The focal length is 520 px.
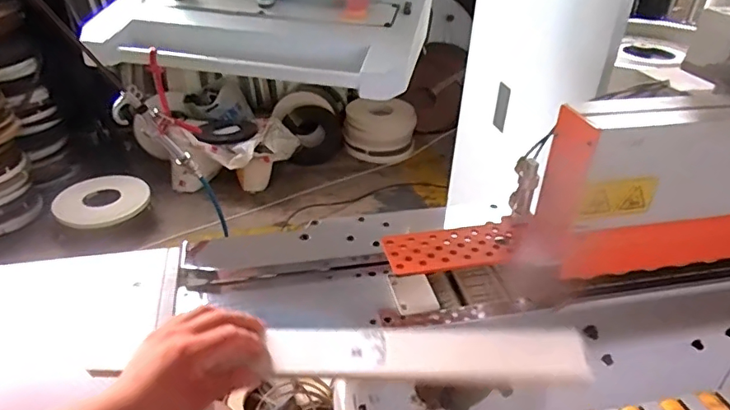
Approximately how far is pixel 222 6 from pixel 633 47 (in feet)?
4.771

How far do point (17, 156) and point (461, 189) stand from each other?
6.663 ft

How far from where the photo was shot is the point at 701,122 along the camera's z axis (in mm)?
626

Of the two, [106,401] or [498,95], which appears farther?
[498,95]

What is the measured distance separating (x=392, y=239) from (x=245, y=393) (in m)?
1.050

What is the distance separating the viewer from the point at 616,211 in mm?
675

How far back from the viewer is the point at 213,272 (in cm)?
73.1

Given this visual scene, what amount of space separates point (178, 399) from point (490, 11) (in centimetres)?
105.3

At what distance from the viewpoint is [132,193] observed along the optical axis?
7.809ft

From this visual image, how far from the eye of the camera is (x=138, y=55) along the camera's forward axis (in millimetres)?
741

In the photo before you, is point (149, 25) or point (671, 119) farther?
point (149, 25)

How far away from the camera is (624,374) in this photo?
2.761ft

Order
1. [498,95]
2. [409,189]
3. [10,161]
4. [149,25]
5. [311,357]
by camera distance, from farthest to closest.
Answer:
1. [409,189]
2. [10,161]
3. [498,95]
4. [149,25]
5. [311,357]

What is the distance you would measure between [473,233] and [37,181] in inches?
95.07

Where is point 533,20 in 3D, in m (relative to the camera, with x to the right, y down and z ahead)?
(0.332, -0.363, 1.032)

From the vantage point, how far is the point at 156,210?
2.515m

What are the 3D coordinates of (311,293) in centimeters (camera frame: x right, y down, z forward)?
(-7.6, 12.6, 74.7)

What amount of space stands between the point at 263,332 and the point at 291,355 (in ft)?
0.144

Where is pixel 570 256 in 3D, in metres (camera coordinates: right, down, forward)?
(0.274, 0.069, 0.699)

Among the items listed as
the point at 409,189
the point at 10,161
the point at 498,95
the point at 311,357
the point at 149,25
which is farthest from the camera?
the point at 409,189

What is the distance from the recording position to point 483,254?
68.1 cm

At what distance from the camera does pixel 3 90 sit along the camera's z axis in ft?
7.787

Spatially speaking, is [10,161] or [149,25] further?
[10,161]
